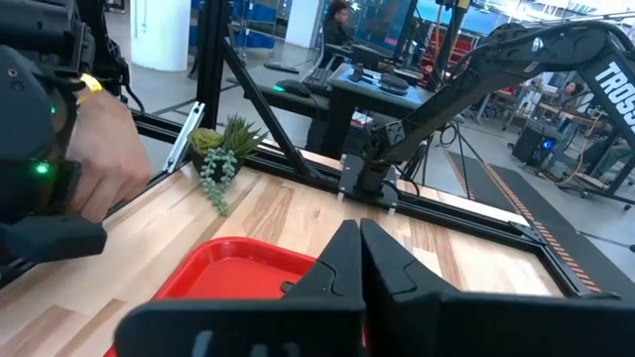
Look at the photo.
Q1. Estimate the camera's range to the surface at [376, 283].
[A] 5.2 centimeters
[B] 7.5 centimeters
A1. [B] 7.5 centimeters

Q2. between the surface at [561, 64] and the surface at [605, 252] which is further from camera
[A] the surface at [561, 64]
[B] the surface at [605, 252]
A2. [B] the surface at [605, 252]

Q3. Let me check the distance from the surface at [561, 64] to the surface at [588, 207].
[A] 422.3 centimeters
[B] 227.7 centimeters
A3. [A] 422.3 centimeters

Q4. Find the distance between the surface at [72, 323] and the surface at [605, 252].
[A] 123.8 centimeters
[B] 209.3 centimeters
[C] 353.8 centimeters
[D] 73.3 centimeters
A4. [C] 353.8 centimeters

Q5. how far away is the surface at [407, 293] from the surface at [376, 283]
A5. 1.5 centimeters

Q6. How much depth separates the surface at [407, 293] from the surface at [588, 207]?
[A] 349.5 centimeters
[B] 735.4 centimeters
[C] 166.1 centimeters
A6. [A] 349.5 centimeters

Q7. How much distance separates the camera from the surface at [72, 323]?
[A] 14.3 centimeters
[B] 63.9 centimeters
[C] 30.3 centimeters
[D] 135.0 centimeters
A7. [C] 30.3 centimeters

